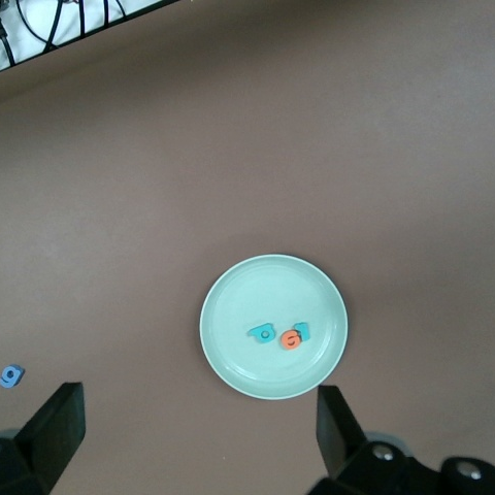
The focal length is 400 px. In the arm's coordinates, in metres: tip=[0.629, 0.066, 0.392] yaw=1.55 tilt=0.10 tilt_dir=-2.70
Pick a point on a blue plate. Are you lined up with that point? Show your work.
Blue plate: at (274, 314)
Going straight down, the gripper lands at: (232, 284)
Offset right in the image ~ 0.058 m
Offset up in the image ~ -0.043 m
Image right, in the arm's axes = (cos(yaw), sin(yaw)) = (cos(1.55), sin(1.55)) = (0.021, 1.000)
Image up, in the arm's axes = (-sin(yaw), cos(yaw)) = (-1.000, 0.021)
Move = offset right * image right + offset up * image up = 0.058 * (0.021, 1.000) + (-0.043) * (-1.000, 0.021) = (0.044, 0.057) m
New position = tip + move = (0.629, 0.066) + (0.044, 0.057) = (0.673, 0.123) m
Length of the move = sqrt(0.044**2 + 0.057**2) = 0.072 m
Lined up (within 0.02 m)? 0.072 >= 0.02, so no
